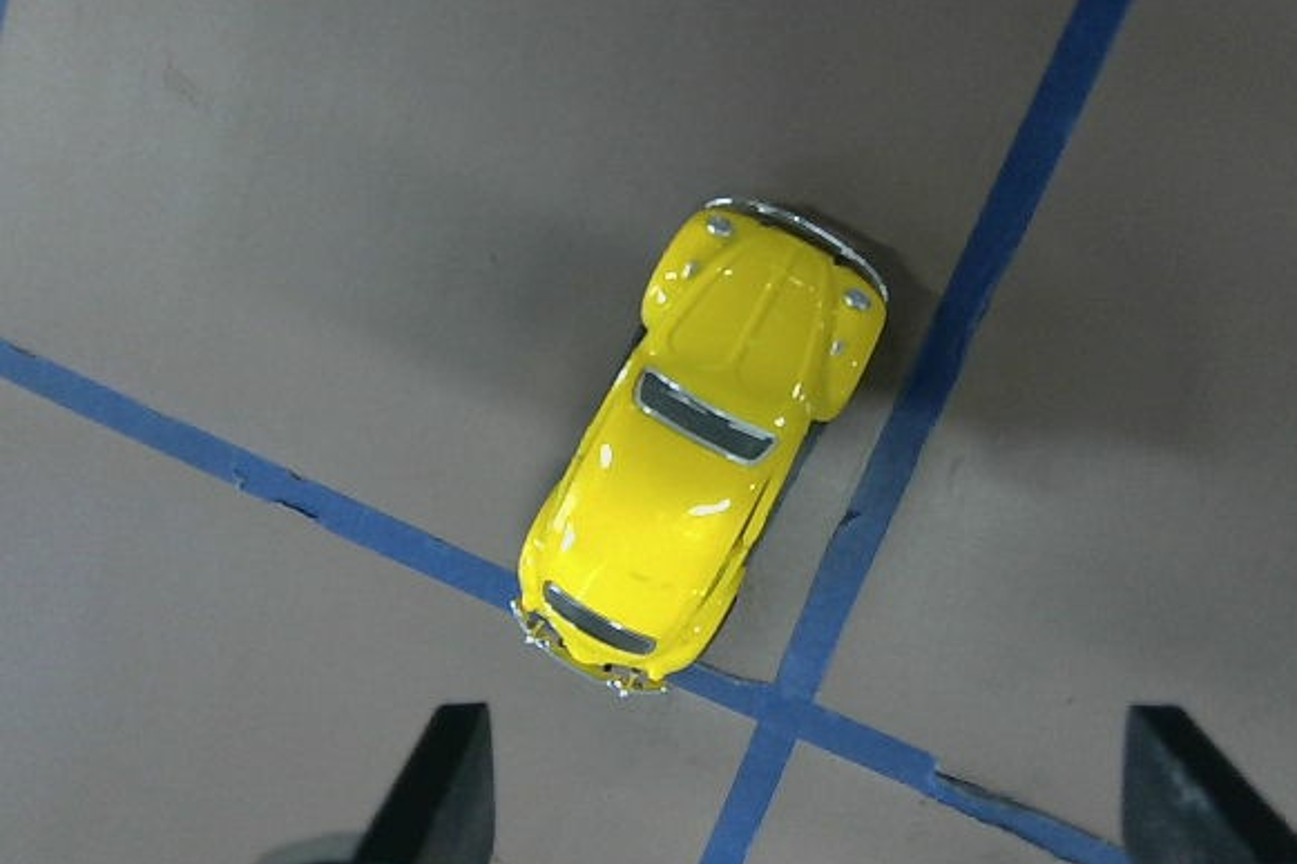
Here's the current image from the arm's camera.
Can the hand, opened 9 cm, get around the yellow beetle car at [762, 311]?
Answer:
yes
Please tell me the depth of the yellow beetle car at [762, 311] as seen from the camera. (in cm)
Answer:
About 20 cm.
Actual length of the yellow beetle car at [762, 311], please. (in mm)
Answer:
113 mm.
